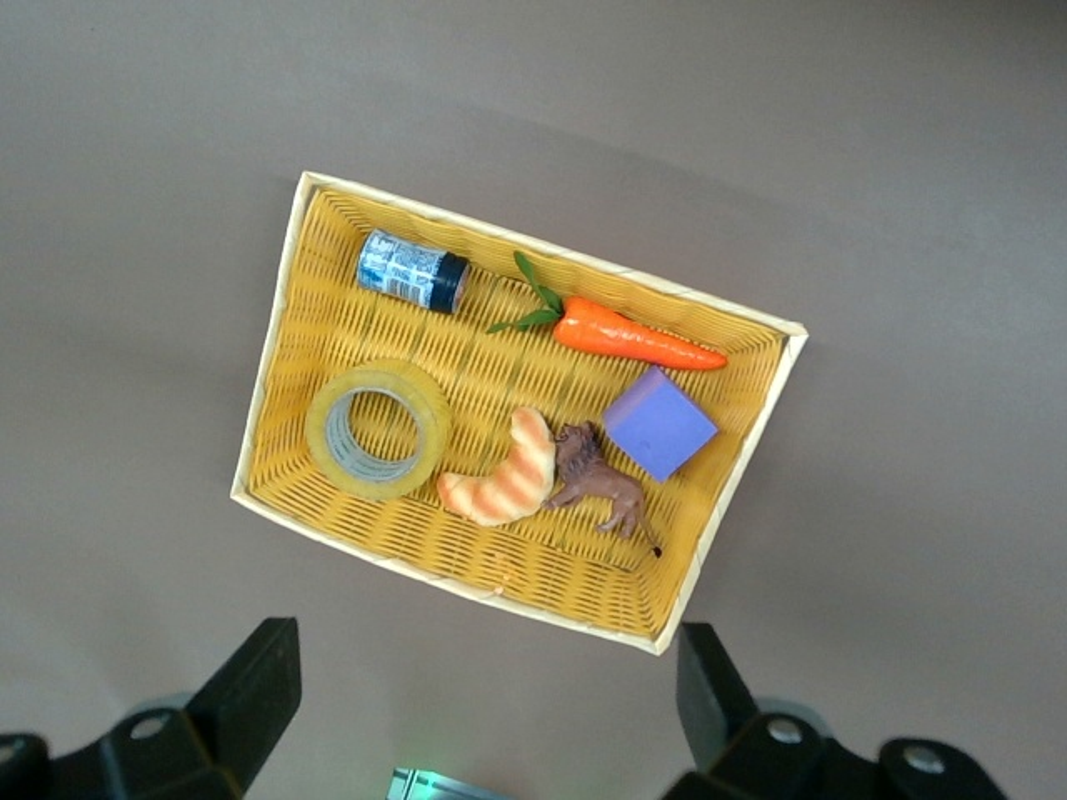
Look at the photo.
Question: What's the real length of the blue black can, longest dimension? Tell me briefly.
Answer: Approximately 82mm.

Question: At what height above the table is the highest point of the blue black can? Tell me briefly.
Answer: Its top is 56mm up.

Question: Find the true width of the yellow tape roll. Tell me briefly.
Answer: Probably around 117mm.

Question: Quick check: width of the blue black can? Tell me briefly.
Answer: Close to 44mm.

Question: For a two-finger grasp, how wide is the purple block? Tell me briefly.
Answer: Probably around 72mm.

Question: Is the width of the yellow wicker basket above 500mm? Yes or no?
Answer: no

